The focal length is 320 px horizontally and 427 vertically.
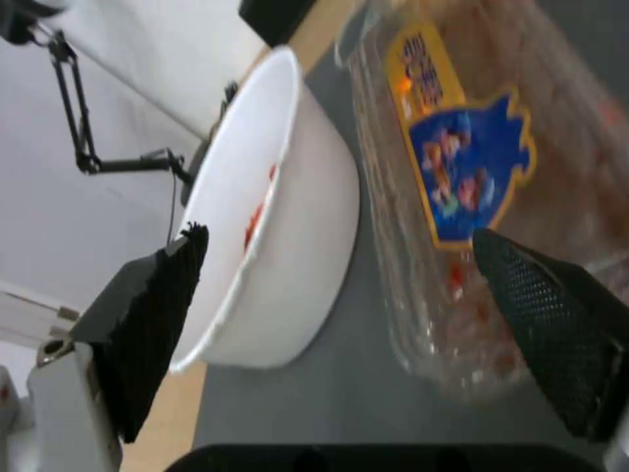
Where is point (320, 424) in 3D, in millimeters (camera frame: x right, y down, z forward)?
(3, 112, 250)

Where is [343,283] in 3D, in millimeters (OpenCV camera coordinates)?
(23, 32, 276)

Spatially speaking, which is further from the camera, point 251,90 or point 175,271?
point 251,90

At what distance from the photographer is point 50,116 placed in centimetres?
88.6

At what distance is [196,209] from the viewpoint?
38.4 centimetres

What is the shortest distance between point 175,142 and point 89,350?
3.218 ft

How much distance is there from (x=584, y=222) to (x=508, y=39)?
10.5 centimetres

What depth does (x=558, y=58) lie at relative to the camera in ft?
0.611

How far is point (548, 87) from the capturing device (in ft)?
0.601

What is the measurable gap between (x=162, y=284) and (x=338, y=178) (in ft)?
0.577

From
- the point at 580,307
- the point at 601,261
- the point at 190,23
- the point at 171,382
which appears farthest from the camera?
the point at 190,23

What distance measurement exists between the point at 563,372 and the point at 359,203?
0.205m

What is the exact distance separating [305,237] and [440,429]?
123mm

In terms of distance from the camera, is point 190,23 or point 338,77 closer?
point 338,77

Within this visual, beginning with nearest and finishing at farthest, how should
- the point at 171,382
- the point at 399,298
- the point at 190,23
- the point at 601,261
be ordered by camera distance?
1. the point at 601,261
2. the point at 399,298
3. the point at 171,382
4. the point at 190,23

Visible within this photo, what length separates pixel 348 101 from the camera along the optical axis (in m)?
0.357

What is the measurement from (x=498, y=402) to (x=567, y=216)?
77 millimetres

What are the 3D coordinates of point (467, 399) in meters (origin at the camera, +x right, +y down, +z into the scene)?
(0.082, 0.067, 0.172)

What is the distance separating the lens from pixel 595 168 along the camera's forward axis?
0.507 ft

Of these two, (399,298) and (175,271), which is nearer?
(175,271)

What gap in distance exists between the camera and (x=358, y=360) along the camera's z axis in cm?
23.9

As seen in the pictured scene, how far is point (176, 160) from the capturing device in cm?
80.3

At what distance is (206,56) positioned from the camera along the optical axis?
0.797 meters
